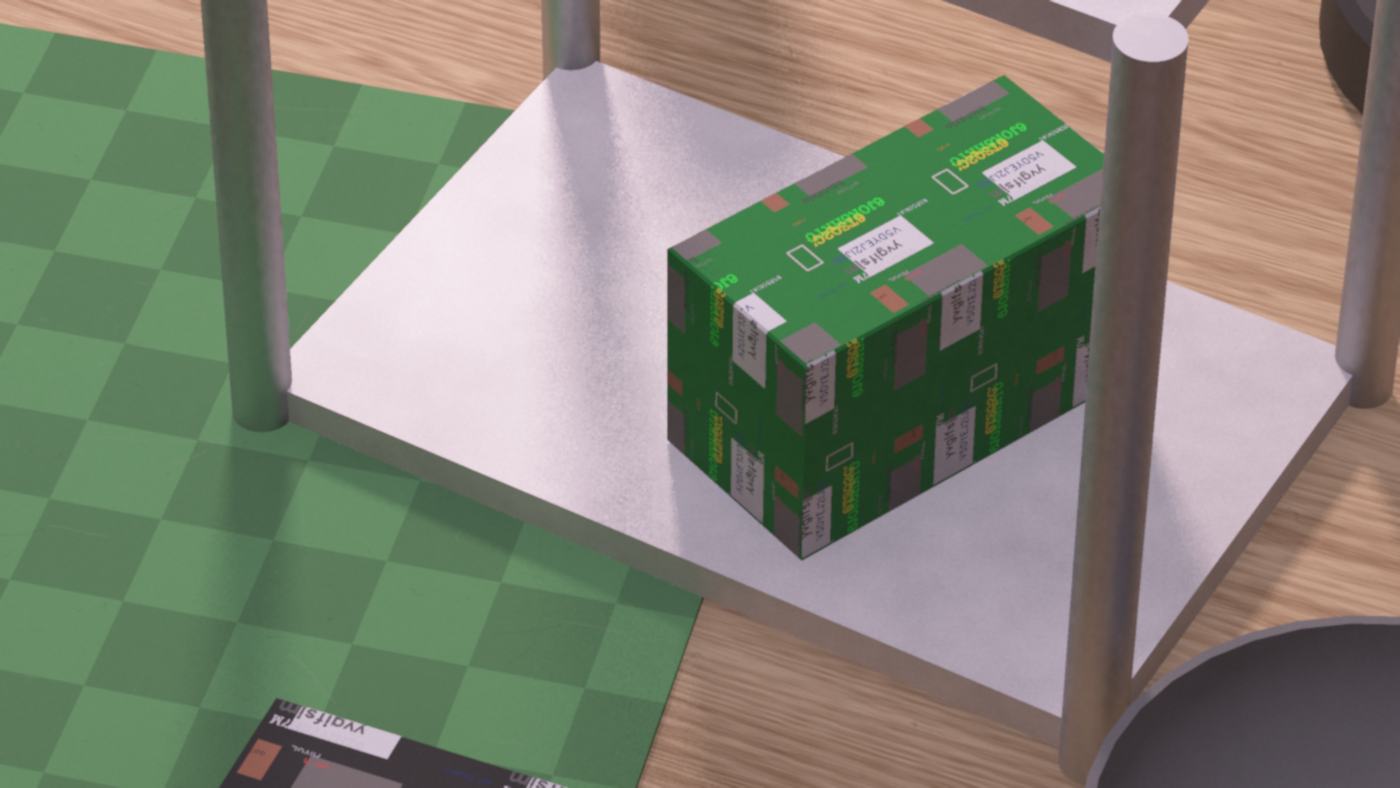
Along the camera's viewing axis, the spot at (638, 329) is 1.54 meters out.
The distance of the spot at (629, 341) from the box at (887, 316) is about 0.12 meters.
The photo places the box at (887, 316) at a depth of 1.44 meters.
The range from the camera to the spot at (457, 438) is 1.51 meters.
